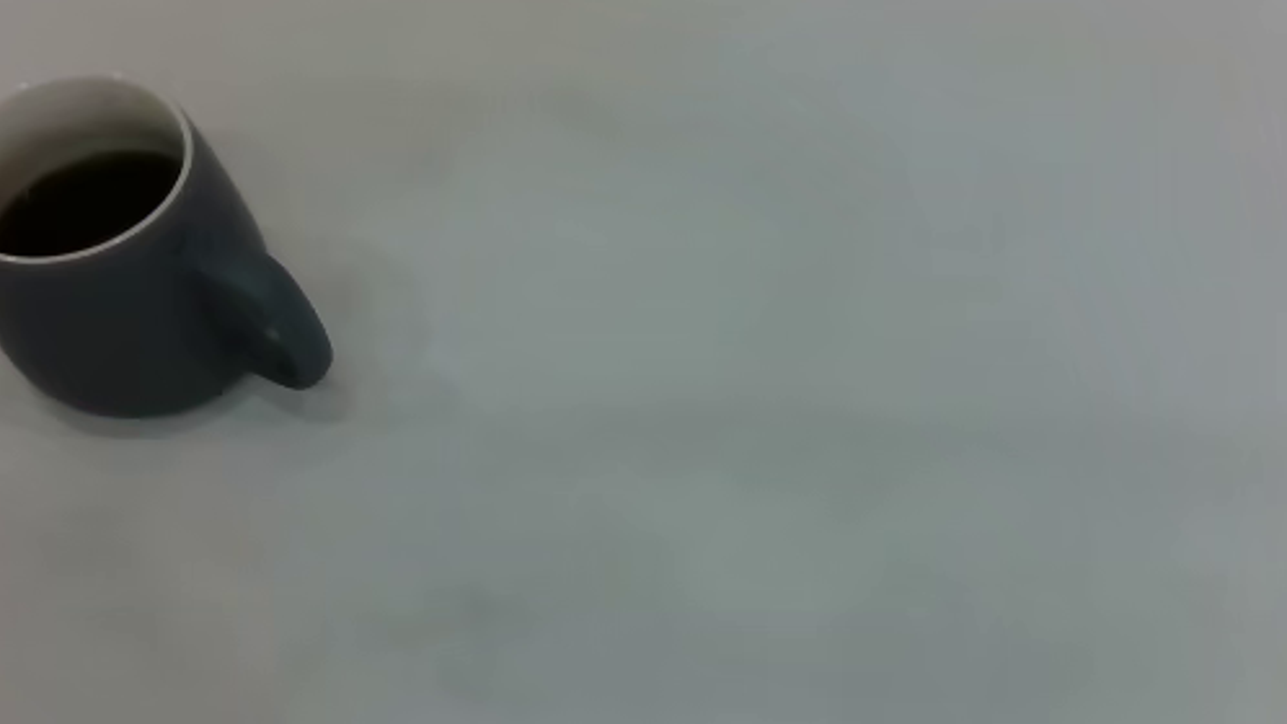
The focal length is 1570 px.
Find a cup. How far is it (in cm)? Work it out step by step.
Pixel: (115, 288)
Opposite edges: (0, 342), (238, 191)
Span in the image = sqrt((238 - 0)^2 + (342 - 191)^2) = 282 px
Real span: about 9.6 cm
Depth = focal length * real span / span in the image = 1570 * 9.6 / 282 = 53.4 cm
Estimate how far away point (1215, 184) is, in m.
0.620
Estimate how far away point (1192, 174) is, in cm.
62.3
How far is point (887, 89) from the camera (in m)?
0.648
